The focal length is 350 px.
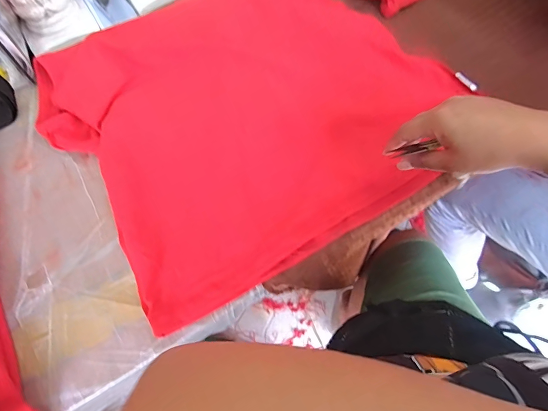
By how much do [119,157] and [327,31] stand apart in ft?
1.174

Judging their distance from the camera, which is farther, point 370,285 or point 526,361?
point 370,285

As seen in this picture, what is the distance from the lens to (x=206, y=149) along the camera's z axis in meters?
0.468

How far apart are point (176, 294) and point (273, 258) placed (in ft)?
0.395

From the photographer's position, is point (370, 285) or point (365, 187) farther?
point (370, 285)

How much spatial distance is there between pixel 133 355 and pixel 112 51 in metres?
0.436

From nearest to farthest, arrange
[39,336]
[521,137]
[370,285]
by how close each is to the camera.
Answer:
[521,137] → [39,336] → [370,285]

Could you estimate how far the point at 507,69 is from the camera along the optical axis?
1.834 ft

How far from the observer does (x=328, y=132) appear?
18.42 inches

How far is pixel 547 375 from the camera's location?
0.733ft

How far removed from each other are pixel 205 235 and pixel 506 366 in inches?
12.16

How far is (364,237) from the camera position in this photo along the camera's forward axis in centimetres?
44.3

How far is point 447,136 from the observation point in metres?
0.328

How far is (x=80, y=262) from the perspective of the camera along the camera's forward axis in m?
0.437

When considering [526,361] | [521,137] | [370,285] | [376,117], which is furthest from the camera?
[370,285]

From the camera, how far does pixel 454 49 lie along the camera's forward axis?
53.3cm

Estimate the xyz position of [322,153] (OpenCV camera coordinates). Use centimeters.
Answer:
(6.1, -6.7, 45.9)

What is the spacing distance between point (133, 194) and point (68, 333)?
0.181 metres

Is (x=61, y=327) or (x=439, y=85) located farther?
(x=439, y=85)

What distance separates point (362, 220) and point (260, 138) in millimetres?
167

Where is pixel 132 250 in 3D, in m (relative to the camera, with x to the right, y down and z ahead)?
(-0.178, 0.056, 0.428)

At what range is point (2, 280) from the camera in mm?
430

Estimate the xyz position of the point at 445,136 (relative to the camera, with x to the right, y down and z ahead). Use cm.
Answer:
(15.3, -6.2, 33.0)
